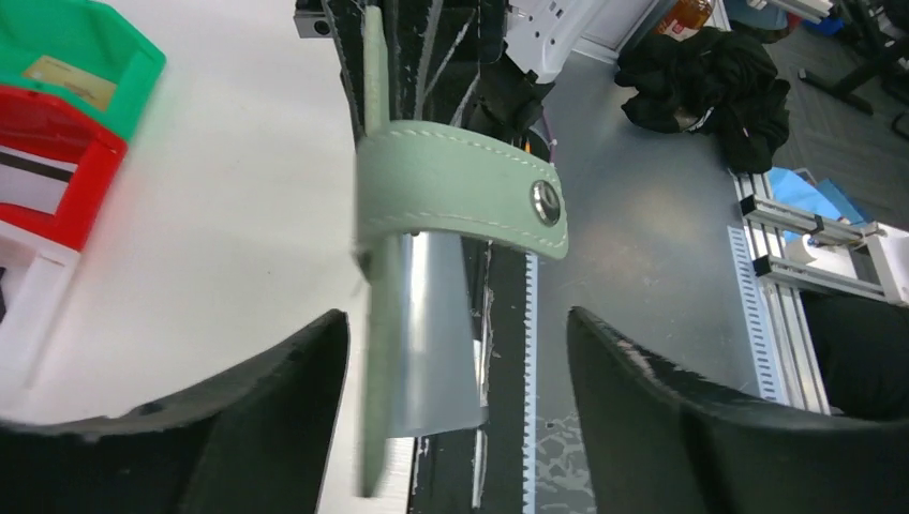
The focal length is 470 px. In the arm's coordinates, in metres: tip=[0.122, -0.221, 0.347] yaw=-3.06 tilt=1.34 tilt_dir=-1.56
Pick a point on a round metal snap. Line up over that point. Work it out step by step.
Round metal snap: pixel (544, 197)
Going straight down, the gripper lands at: (456, 316)
Error right in the picture ~ 0.000 m
Error up in the picture ~ 0.004 m
Picture right, in the arm's axes = (cos(yaw), sin(yaw)) = (cos(-3.06), sin(-3.06)) = (-0.997, -0.082)
Picture up, in the arm's axes = (-sin(yaw), cos(yaw)) = (0.082, -0.997)
Move = error right * picture right + error up * picture up = 0.000 * (-0.997, -0.082) + 0.004 * (0.082, -0.997) = (0.000, -0.004) m
Goal = tip + move = (0.122, -0.221) + (0.000, -0.004) = (0.122, -0.225) m
Distance to move = sqrt(0.000**2 + (-0.004)**2) = 0.004 m
Lined up already (within 0.02 m)? 0.004 < 0.02, so yes
